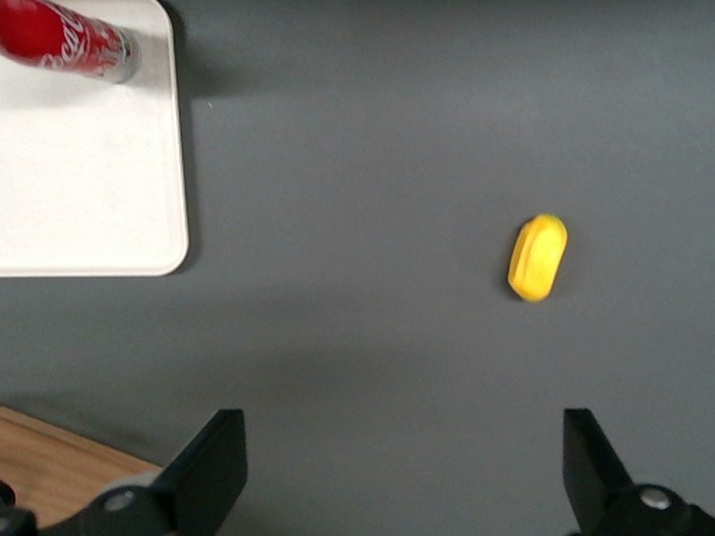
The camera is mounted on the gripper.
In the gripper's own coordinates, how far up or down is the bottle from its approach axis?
0.165 meters up.
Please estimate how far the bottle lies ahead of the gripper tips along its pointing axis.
0.238 meters.
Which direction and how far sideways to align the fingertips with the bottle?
0.267 meters left.
